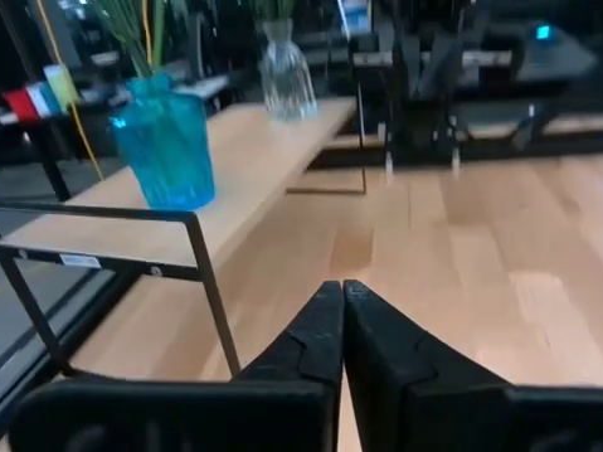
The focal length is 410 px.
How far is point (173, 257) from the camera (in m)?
0.261
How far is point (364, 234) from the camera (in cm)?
53.7
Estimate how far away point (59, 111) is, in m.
2.125
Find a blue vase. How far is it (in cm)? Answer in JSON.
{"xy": [159, 124], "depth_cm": 28.3}
